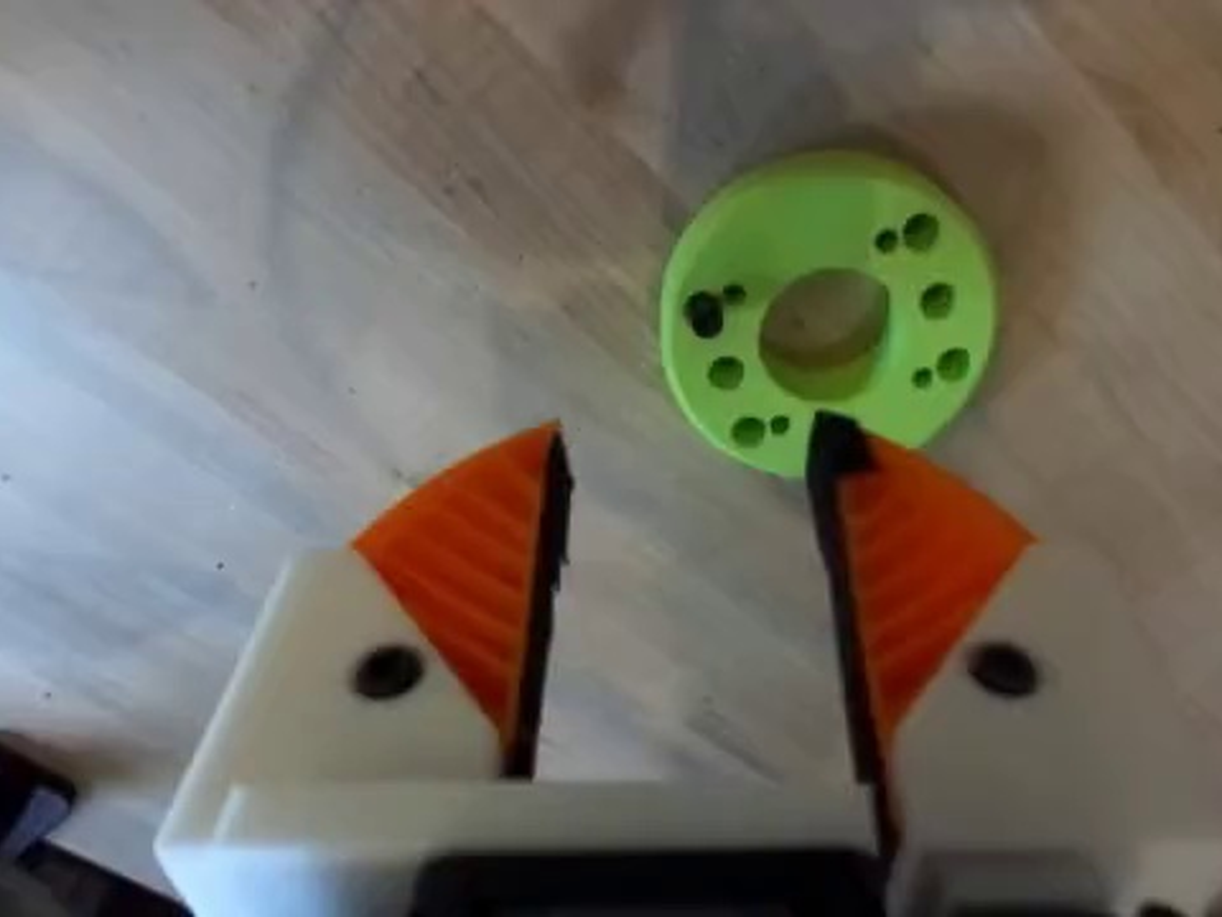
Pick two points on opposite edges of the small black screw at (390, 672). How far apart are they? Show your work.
Physical size: about 1.0 cm
Opposite edges: (355, 672), (421, 672)
Size in the image = 421 - 355 = 66 px
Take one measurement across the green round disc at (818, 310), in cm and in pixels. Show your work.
Physical size: about 8.5 cm
Opposite edges: (663, 349), (989, 268)
Size in the image = sqrt((989 - 663)^2 + (349 - 268)^2) = 336 px
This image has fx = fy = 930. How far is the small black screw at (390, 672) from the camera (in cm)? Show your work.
Depth = focal length * physical size / size in the image = 930 * 1.0 / 66 = 14.1 cm
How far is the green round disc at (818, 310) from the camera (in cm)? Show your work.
Depth = focal length * physical size / size in the image = 930 * 8.5 / 336 = 23.5 cm
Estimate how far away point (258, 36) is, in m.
0.23
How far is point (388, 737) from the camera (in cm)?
13.4
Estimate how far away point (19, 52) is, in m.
0.23
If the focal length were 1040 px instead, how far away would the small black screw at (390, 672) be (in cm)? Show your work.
Depth = focal length * physical size / size in the image = 1040 * 1.0 / 66 = 15.8 cm
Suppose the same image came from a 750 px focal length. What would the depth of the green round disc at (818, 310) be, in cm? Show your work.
Depth = focal length * physical size / size in the image = 750 * 8.5 / 336 = 19.0 cm
